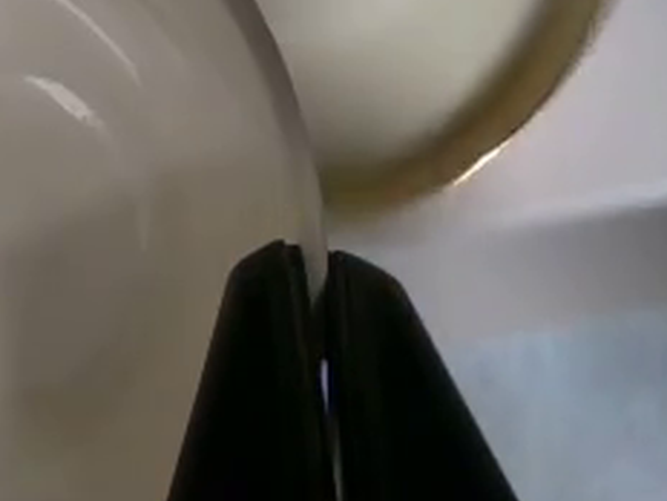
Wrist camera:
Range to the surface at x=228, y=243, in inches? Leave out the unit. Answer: 6.4
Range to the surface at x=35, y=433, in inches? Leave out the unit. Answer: 7.2
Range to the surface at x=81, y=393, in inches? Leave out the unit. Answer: 7.2
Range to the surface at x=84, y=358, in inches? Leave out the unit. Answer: 7.2
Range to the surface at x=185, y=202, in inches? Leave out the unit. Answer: 6.8
